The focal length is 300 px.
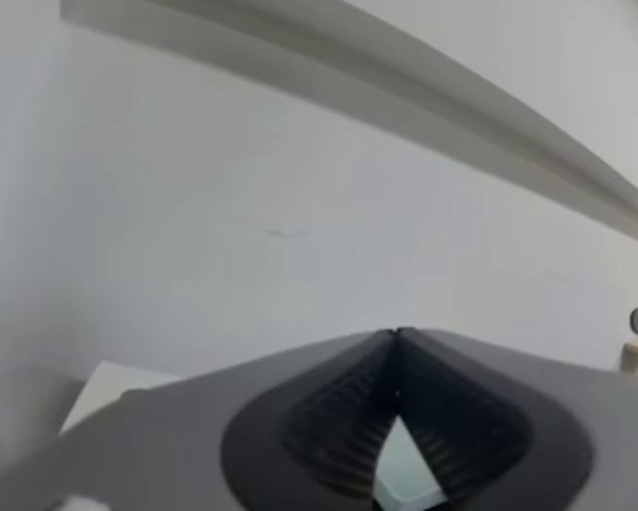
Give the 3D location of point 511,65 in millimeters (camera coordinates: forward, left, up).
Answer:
(511, -431, 423)

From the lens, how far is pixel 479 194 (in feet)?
2.451

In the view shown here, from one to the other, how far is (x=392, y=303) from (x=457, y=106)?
542 millimetres

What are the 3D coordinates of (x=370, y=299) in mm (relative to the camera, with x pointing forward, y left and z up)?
(718, -118, -106)

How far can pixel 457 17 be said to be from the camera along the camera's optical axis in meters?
0.456

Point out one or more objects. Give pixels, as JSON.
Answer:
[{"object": "pan", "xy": [404, 477]}]

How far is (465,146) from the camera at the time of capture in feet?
2.311

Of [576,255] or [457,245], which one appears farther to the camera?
[576,255]

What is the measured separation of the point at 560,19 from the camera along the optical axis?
0.516m

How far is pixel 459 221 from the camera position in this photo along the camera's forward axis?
0.743 m

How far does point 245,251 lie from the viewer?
0.623m

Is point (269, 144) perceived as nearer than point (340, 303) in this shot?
Yes

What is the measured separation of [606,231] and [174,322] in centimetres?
159.3

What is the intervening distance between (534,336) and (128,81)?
53.68 inches

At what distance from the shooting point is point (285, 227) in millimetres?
634

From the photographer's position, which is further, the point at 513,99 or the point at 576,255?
the point at 576,255

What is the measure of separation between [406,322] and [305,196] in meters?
0.403

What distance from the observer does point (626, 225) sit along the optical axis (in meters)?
1.043
